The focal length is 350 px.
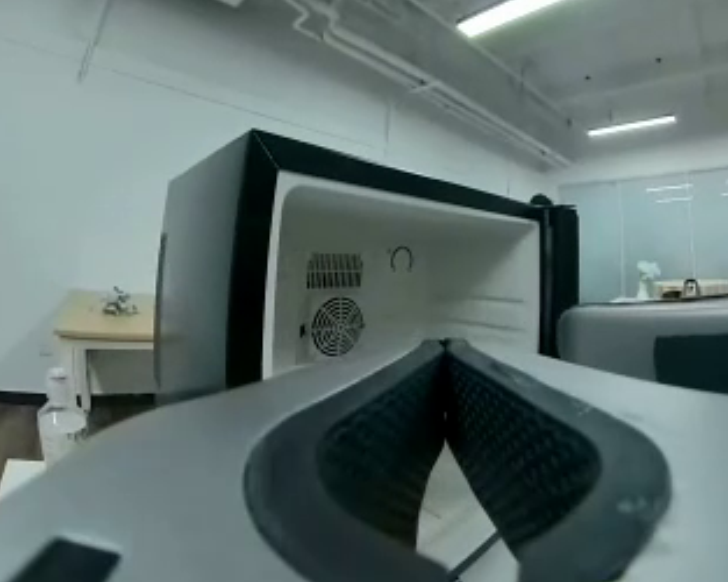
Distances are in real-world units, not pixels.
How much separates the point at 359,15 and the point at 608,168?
169.07 inches

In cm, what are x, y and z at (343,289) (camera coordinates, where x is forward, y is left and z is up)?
(48.6, 2.8, 0.1)

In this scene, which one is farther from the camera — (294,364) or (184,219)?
(294,364)

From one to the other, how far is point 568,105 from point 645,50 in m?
1.458

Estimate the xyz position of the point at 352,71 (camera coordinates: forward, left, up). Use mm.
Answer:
(2637, 164, 1860)

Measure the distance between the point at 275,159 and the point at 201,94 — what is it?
2433mm

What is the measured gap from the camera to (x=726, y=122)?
2831 millimetres

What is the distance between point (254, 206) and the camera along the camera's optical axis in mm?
200

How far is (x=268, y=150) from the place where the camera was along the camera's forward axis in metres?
0.198

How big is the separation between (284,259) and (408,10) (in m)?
3.120

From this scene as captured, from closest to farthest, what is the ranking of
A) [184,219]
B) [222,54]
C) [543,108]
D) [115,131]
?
[184,219], [115,131], [222,54], [543,108]

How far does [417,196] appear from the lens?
27.9cm

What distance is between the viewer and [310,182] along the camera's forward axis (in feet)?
0.721

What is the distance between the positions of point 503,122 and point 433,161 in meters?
0.951

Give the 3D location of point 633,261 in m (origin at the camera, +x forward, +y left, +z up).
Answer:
(4.136, -3.767, 0.182)

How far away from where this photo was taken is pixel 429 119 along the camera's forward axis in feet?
10.637

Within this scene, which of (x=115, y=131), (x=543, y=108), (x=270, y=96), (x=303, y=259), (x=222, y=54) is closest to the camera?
(x=303, y=259)

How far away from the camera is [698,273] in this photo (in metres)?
3.479

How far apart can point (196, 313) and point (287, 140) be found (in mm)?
141

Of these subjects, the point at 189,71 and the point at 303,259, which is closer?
the point at 303,259

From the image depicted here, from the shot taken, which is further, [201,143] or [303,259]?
[201,143]

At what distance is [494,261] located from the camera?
0.472 metres

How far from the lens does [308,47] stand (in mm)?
2376
